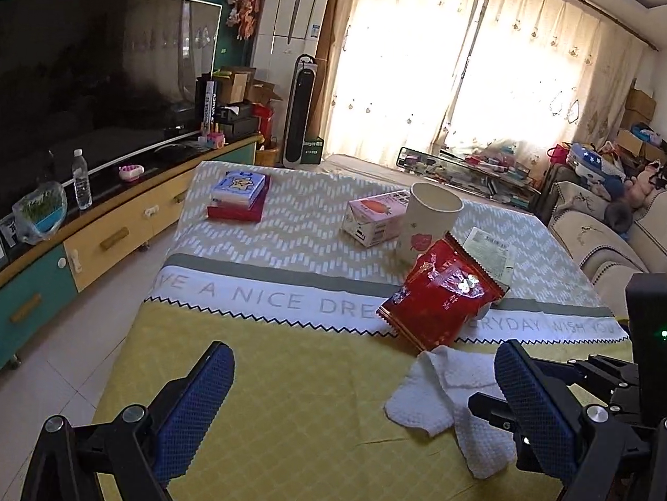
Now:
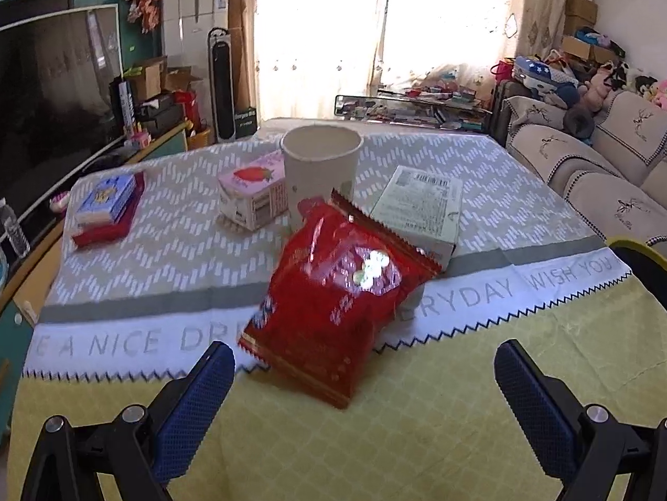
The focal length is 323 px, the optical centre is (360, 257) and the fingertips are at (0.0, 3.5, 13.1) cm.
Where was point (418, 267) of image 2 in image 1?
[492, 290]
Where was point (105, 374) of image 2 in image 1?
[251, 315]
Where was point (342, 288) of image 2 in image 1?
[452, 290]
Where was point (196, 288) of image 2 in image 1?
[329, 274]
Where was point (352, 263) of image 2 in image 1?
[458, 277]
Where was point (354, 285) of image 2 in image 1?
[459, 289]
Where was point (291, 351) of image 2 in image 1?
[413, 323]
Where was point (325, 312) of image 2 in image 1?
[440, 301]
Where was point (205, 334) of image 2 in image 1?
[338, 306]
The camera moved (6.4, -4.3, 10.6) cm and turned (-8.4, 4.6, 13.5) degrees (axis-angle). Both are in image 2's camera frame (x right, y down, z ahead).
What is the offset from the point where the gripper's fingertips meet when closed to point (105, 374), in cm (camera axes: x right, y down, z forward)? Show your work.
Match in image 1: (251, 315)
Lens distortion: too large to triangulate
Depth by eye: about 15.3 cm
Right of the camera: about -16.9 cm
Down from the camera: about 7.7 cm
From the fingertips = (right, down, depth) - fingertips = (-16.9, 7.7, 15.3) - (0.0, 3.5, 13.1) = (-16.9, 4.2, 2.2) cm
If I closed now, would that point be between the fingertips? no
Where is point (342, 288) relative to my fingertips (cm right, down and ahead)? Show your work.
Match in image 1: (452, 290)
Lens distortion: small
Without the rotation = (452, 290) rotated by (8.4, -4.6, -13.5) degrees = (424, 224)
Shift in x = 424 - 342 = 82 px
Pixels from centre = 424 - 360 = 64 px
Depth = (focal length * move right - pixels from centre * move ahead) / shift = (323 * 6.4 - 64 * 10.6) / 82 = (2067.2 - 678.4) / 82 = 1388.8 / 82 = 16.9 cm
Right of the camera = (x - centre x) * depth / focal length = (342 - 360) * 16.9 / 323 = -0.9 cm
Down from the camera = (y - centre y) * depth / focal length = (288 - 257) * 16.9 / 323 = 1.6 cm
From the fingertips = (right, down, depth) - fingertips = (-0.9, 1.6, 16.9) - (0.0, 3.5, 13.1) = (-0.9, -1.9, 3.8) cm
If I closed now, would that point be between the fingertips? no
